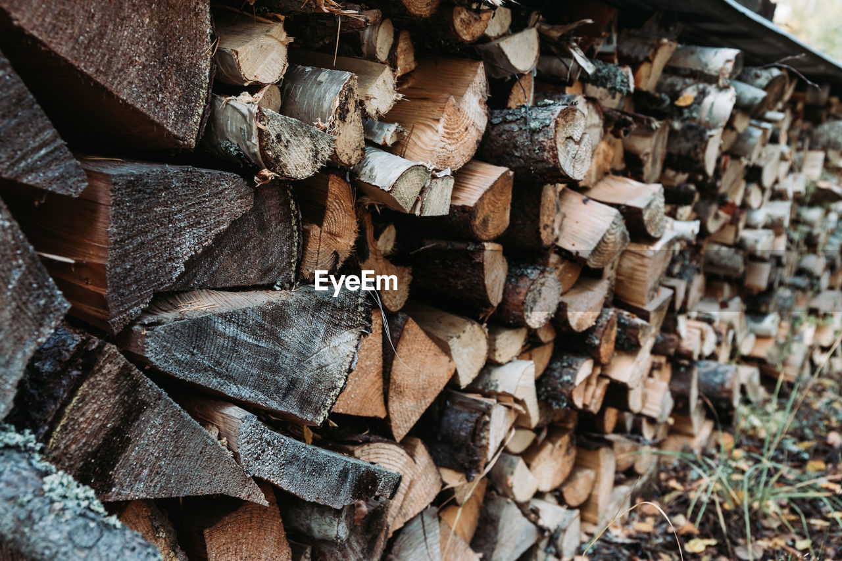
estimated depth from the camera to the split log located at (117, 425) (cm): 64.4
